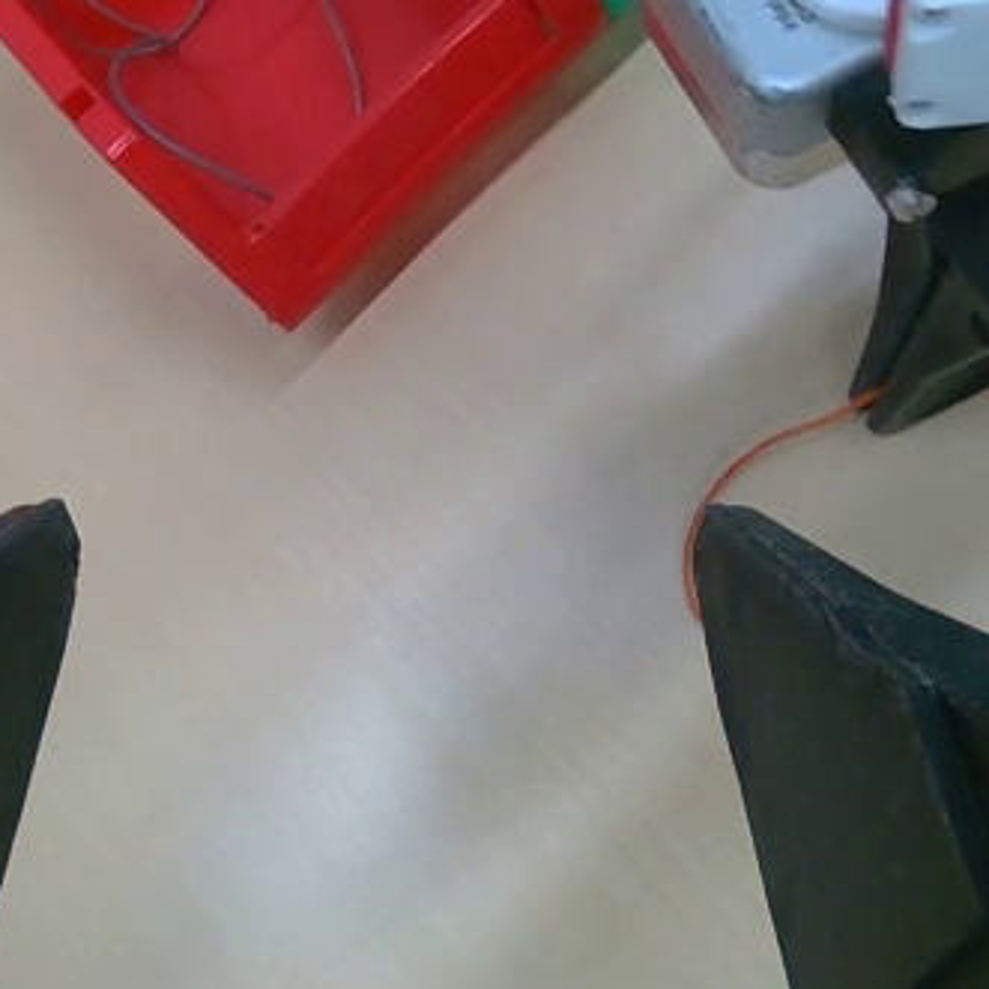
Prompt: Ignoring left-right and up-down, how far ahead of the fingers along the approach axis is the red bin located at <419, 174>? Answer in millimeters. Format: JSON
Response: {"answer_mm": 155}

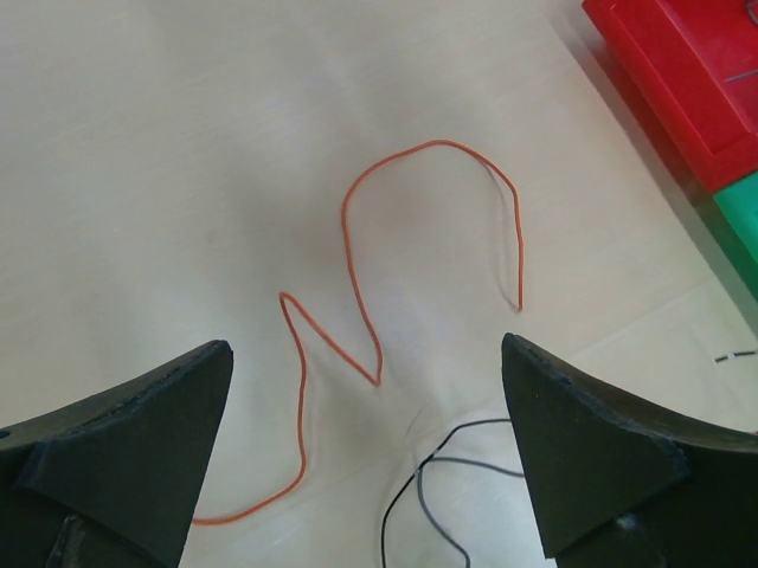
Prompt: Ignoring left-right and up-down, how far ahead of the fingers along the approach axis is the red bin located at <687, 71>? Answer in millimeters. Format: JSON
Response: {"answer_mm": 139}

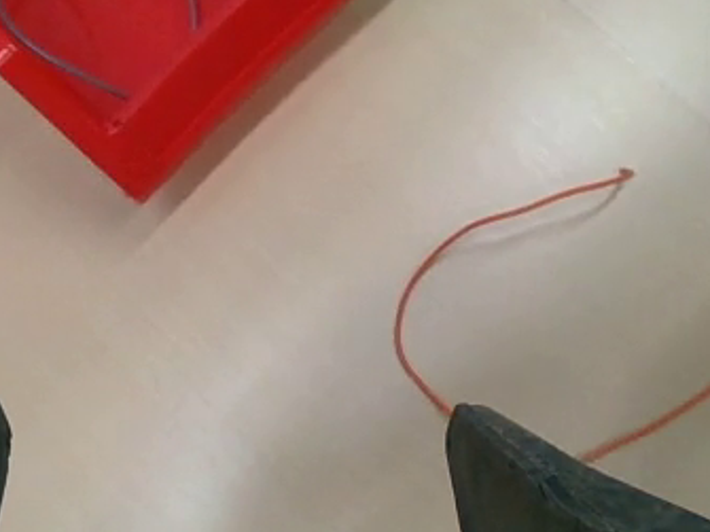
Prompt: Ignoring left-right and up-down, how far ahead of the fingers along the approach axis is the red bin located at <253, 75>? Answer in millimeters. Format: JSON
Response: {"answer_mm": 156}

